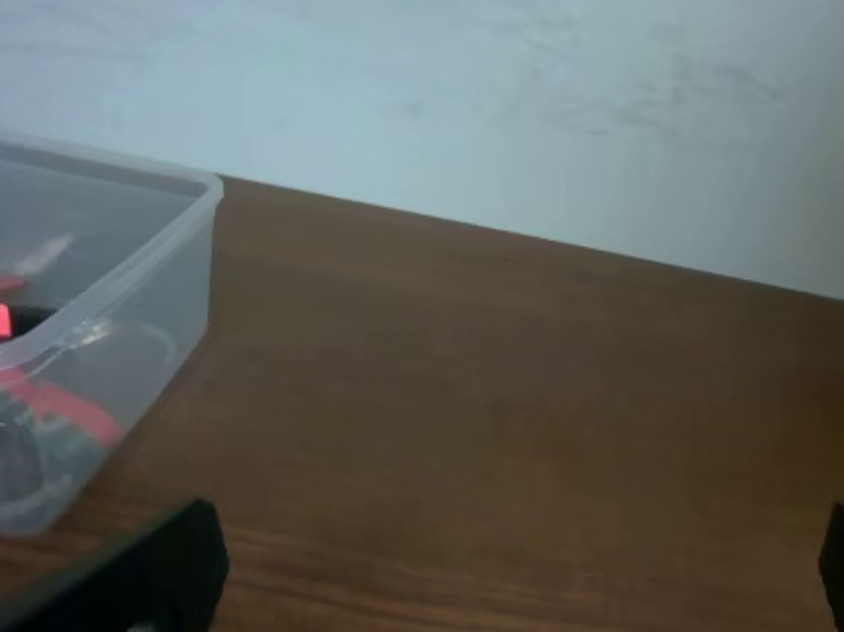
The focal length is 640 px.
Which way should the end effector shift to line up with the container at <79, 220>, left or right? left
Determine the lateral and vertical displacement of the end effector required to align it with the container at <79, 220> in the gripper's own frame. 253 mm to the left, then 38 mm down
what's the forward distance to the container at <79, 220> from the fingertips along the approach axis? 272 mm
